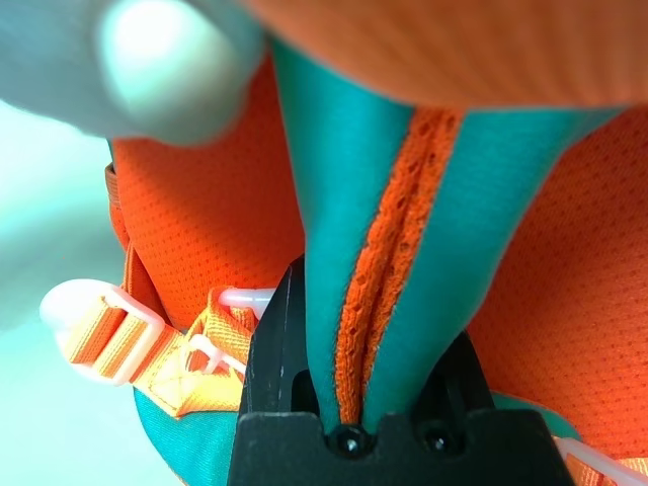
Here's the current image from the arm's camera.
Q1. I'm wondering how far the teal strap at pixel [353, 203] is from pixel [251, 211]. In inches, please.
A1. approximately 2.4 inches

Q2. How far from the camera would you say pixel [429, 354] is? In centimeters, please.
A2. approximately 6.9 centimeters

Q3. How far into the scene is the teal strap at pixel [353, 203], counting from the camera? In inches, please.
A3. approximately 2.3 inches

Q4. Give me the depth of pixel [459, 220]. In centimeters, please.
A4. approximately 5.5 centimeters

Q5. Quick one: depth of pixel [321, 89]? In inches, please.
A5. approximately 2.2 inches

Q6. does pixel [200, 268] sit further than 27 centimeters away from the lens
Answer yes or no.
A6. no

